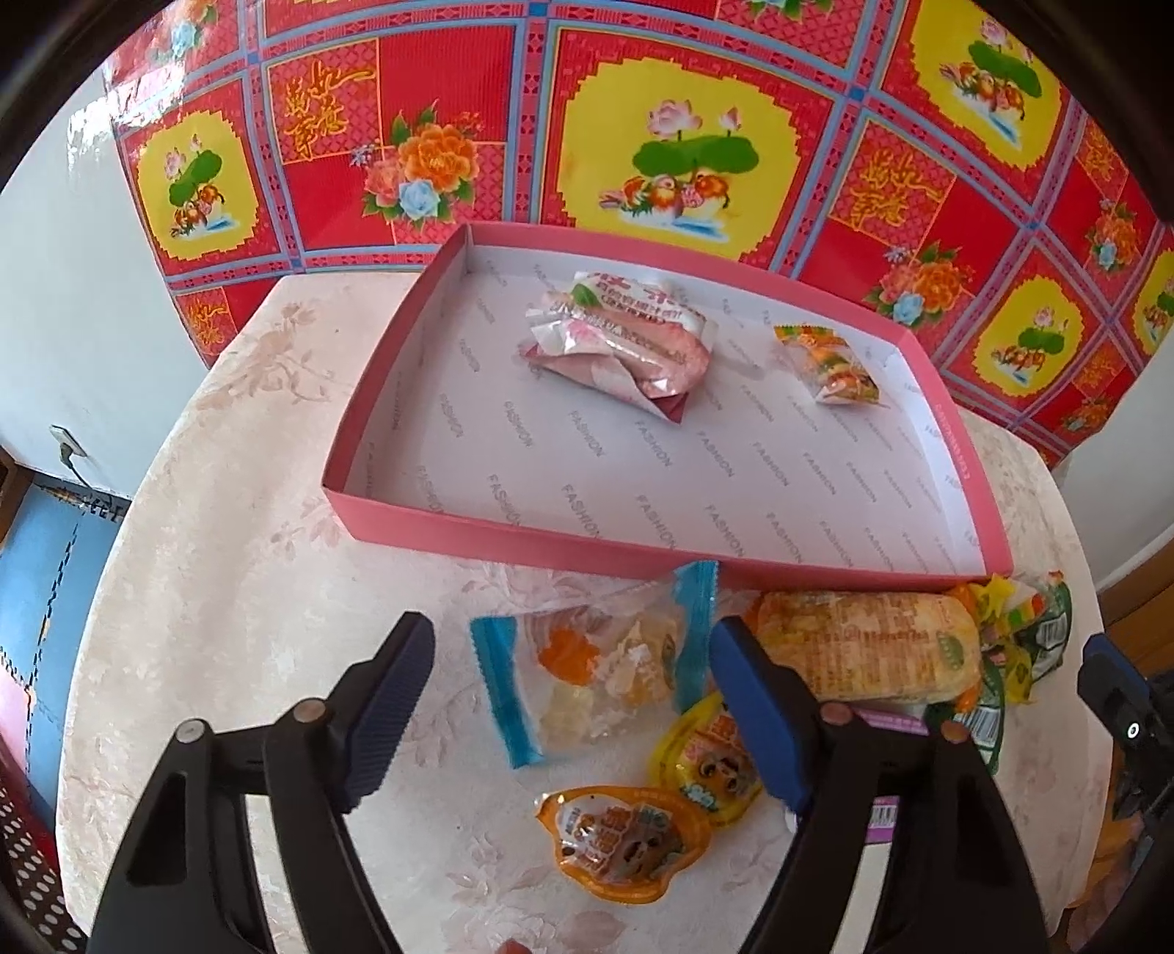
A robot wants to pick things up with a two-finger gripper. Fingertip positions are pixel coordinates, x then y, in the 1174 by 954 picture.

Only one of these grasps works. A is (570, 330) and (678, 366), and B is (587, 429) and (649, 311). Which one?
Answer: B

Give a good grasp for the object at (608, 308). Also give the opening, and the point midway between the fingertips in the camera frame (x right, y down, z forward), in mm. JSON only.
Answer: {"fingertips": [[525, 324], [716, 401]], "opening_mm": 90, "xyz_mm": [21, -60, 183]}

